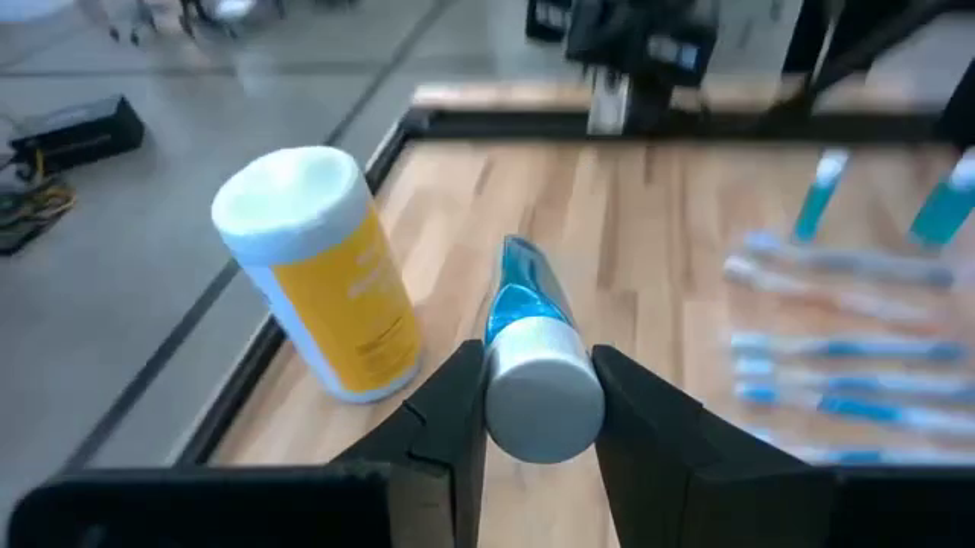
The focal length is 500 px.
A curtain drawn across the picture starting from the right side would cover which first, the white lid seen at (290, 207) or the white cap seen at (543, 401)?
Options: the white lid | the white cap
the white cap
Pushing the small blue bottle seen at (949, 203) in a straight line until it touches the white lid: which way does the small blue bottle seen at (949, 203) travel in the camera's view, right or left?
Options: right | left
left
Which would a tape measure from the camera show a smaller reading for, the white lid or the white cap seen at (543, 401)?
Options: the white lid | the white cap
the white cap
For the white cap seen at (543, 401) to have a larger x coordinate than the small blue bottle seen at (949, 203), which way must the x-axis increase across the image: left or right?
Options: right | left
left
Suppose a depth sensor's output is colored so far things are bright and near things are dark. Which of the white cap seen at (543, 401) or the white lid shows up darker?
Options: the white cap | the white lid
the white cap
